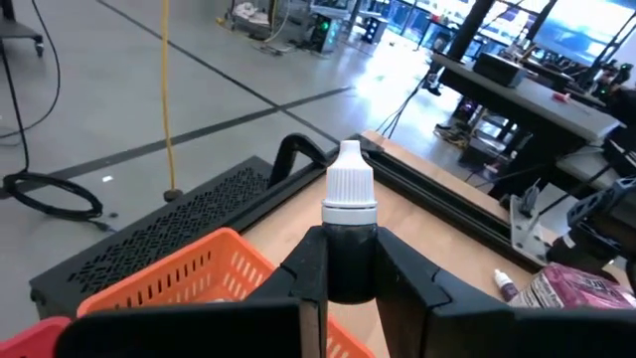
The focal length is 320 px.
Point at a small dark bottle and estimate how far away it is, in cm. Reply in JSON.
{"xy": [350, 214], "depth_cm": 9.4}
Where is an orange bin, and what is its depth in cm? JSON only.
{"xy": [217, 268], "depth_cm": 26.4}
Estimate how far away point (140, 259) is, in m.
0.57
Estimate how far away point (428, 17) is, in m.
4.37
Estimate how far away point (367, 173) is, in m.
0.10
